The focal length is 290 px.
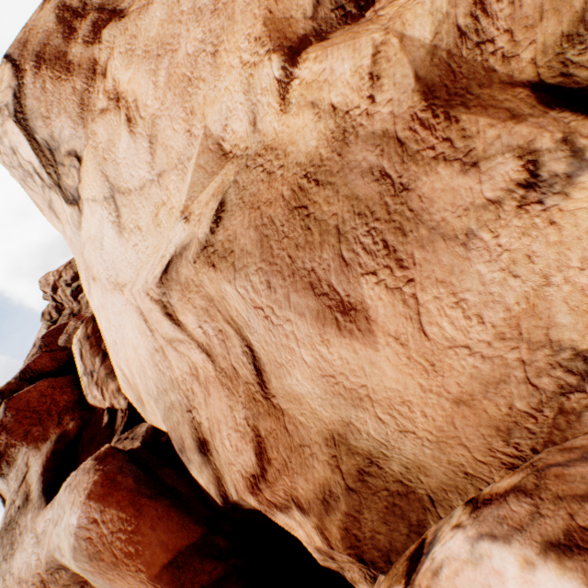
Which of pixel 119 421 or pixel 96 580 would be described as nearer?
pixel 96 580

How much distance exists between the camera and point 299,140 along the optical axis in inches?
118

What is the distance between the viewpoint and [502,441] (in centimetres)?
232

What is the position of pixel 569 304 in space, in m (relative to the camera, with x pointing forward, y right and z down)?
(1.87, 1.75, 0.07)

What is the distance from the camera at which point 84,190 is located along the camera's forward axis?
595 centimetres

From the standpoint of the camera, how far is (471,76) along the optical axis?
2.40 m

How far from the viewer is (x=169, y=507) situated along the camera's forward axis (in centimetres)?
429

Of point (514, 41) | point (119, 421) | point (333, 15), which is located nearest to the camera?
point (514, 41)

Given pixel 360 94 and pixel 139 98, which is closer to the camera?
pixel 360 94

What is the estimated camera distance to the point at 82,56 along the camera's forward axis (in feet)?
19.6

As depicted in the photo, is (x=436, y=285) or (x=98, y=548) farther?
(x=98, y=548)

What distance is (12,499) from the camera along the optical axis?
7.01m

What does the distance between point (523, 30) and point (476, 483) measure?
3709 mm

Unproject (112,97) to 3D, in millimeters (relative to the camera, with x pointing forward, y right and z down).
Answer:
(5289, -3264, -3529)

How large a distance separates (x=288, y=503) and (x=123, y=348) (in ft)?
13.1

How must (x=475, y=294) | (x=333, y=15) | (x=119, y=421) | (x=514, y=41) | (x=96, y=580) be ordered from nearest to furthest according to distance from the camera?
(x=475, y=294) → (x=514, y=41) → (x=333, y=15) → (x=96, y=580) → (x=119, y=421)

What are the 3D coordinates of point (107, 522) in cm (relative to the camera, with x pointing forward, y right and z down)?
(416, -265, 323)

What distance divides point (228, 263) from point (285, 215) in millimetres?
755

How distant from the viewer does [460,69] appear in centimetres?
243

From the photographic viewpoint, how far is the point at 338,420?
294 centimetres

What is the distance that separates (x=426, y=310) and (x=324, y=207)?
1252mm

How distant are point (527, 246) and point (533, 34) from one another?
1.72 metres

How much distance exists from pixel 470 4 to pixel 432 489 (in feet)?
13.8
